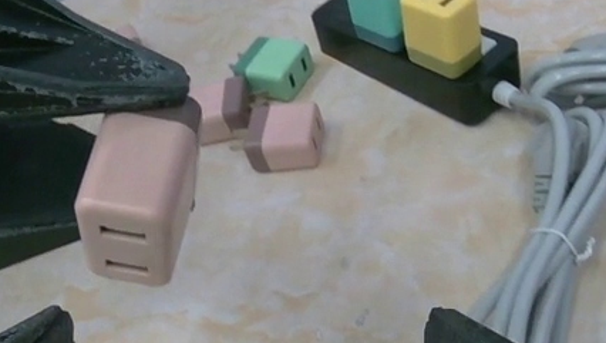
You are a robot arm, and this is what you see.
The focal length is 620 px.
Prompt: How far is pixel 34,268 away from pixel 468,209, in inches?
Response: 11.7 inches.

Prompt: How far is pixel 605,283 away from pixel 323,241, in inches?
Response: 6.0 inches.

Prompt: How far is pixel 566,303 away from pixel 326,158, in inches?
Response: 7.2 inches.

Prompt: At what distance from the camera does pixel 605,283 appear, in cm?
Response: 30.4 centimetres.

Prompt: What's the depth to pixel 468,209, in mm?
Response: 356 millimetres.

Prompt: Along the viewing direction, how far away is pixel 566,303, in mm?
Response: 284 millimetres.

